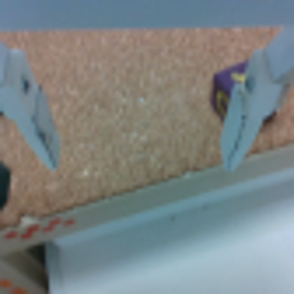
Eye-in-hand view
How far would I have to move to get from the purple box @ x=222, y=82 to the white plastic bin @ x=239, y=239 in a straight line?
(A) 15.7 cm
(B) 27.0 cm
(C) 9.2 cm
(A)

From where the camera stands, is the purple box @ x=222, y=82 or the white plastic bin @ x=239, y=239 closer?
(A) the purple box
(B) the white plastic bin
(A)

